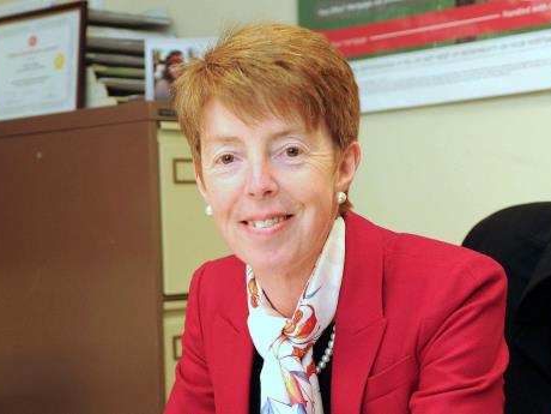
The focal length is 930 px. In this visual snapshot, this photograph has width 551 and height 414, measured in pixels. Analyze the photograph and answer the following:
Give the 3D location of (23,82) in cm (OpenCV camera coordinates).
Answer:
(-72, -36, 265)

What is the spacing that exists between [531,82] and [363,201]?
21.8 inches

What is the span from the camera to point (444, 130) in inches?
82.0

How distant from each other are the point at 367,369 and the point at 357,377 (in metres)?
0.02

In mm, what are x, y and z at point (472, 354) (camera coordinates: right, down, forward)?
(243, 182, 1146)

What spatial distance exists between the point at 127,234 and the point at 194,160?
0.82 metres

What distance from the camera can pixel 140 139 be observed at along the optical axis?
6.83ft

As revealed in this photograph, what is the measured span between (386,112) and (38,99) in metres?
1.01

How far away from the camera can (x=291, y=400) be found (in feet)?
4.03

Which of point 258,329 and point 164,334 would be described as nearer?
point 258,329

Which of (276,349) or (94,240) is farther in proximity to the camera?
(94,240)

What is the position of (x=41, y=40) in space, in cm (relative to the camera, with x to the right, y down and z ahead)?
(-66, -47, 261)

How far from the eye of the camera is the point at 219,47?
1.26m

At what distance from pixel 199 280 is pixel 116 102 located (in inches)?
40.3

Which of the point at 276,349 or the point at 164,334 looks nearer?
the point at 276,349

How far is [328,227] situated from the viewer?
4.20 feet

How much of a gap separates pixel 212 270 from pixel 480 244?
16.6 inches

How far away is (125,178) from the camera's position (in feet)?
6.94

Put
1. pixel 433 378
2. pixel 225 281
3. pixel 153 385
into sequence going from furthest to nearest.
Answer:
1. pixel 153 385
2. pixel 225 281
3. pixel 433 378

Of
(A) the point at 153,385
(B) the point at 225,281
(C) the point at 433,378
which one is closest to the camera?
(C) the point at 433,378

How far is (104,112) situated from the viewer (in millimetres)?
2153

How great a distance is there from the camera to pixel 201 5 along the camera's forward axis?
267 cm

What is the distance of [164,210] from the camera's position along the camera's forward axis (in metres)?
2.08
